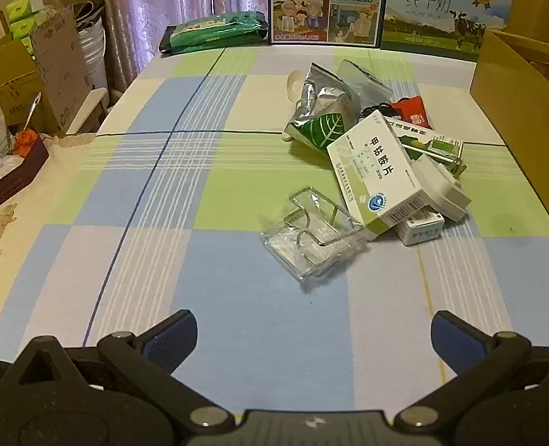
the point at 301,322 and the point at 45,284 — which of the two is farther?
the point at 45,284

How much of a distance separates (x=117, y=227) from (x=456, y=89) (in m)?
0.55

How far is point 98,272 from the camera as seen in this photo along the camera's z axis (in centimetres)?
31.5

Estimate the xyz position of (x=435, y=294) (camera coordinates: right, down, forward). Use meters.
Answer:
(0.139, 0.063, 0.285)

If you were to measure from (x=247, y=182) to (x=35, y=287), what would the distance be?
0.842 feet

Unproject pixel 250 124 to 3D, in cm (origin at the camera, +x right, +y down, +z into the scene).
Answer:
(-3.4, -13.0, 46.6)

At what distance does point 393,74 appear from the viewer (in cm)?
55.8

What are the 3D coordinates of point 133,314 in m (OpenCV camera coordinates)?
(-0.122, 0.077, 0.284)

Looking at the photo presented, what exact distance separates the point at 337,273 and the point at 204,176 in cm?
18.8

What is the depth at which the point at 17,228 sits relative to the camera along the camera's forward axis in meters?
0.36

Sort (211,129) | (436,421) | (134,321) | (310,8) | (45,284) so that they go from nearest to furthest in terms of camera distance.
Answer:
(436,421) → (134,321) → (45,284) → (211,129) → (310,8)

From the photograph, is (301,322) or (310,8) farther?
(310,8)

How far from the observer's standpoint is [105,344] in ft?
0.29

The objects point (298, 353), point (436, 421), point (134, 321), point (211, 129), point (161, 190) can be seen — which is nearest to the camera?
point (436, 421)

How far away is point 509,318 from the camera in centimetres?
26.0

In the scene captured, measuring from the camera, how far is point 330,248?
31.8 centimetres

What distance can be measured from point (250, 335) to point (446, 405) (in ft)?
0.73

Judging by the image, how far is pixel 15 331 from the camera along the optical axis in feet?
0.88

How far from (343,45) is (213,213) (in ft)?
1.60

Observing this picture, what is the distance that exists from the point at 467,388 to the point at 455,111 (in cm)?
51.9

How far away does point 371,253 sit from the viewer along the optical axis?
0.32 meters

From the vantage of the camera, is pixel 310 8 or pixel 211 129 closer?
pixel 211 129

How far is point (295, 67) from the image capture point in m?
0.58
